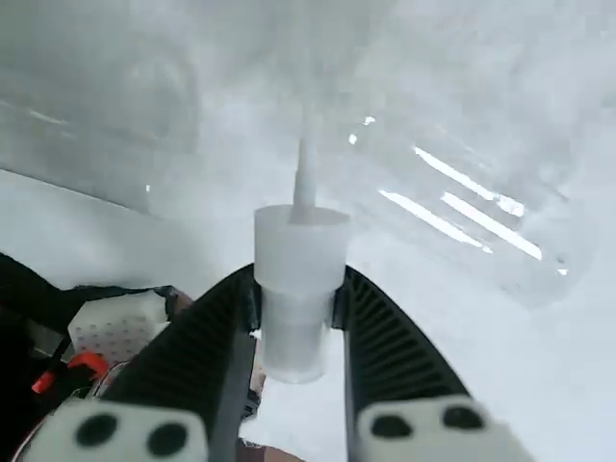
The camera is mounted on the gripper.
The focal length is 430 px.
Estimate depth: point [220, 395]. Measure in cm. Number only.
8.5
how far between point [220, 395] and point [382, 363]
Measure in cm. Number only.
3.5
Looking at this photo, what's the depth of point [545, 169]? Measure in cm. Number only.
16.2
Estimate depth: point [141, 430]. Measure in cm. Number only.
7.1
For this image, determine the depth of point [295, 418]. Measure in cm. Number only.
29.4
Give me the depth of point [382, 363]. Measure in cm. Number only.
9.5
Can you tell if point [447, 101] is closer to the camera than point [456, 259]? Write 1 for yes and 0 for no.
1
